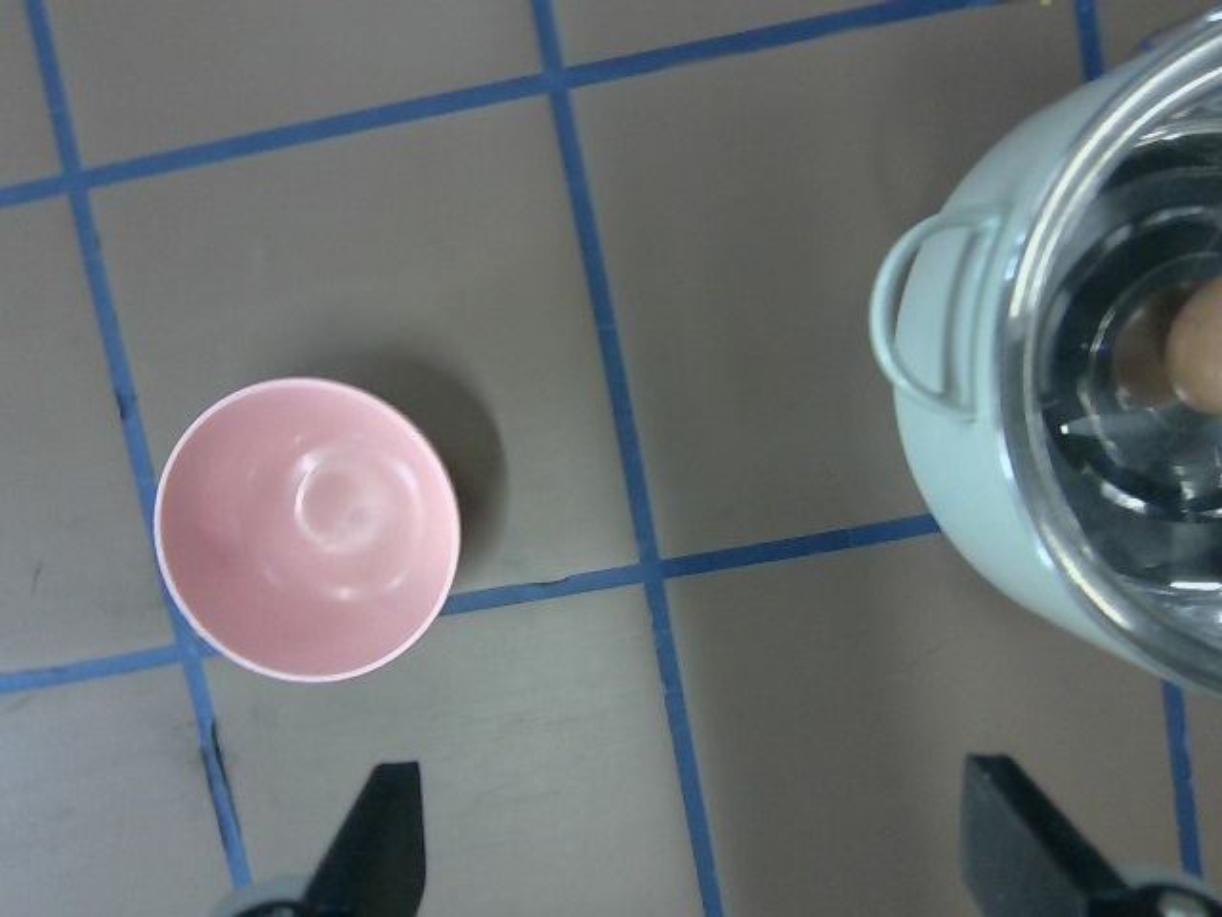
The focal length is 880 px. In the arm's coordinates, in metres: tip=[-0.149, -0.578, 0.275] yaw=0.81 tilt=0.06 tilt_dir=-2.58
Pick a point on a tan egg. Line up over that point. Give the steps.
Tan egg: at (1194, 342)
Where the gripper would land: (672, 528)
Offset right in the picture: about 0.201 m
Offset up in the picture: about 0.085 m
Picture right, in the arm's axes = (cos(yaw), sin(yaw)) = (cos(0.81), sin(0.81)) = (0.689, 0.724)
Picture up, in the arm's axes = (-sin(yaw), cos(yaw)) = (-0.724, 0.689)
Move = offset right * picture right + offset up * picture up = 0.201 * (0.689, 0.724) + 0.085 * (-0.724, 0.689) = (0.077, 0.204) m
Target = tip + move = (-0.149, -0.578) + (0.077, 0.204) = (-0.072, -0.374) m
Distance to move = sqrt(0.077^2 + 0.204^2) = 0.218 m
Lined up before the move (within 0.02 m)? 0.218 >= 0.02, so no
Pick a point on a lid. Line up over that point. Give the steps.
Lid: at (1114, 319)
Where the gripper would land: (672, 528)
Offset right in the picture: about 0.188 m
Offset up in the picture: about 0.096 m
Picture right, in the arm's axes = (cos(yaw), sin(yaw)) = (cos(0.81), sin(0.81)) = (0.689, 0.724)
Picture up, in the arm's axes = (-sin(yaw), cos(yaw)) = (-0.724, 0.689)
Move = offset right * picture right + offset up * picture up = 0.188 * (0.689, 0.724) + 0.096 * (-0.724, 0.689) = (0.060, 0.202) m
Target = tip + move = (-0.149, -0.578) + (0.060, 0.202) = (-0.089, -0.376) m
Distance to move = sqrt(0.060^2 + 0.202^2) = 0.211 m
Lined up before the move (within 0.02 m)? 0.211 >= 0.02, so no
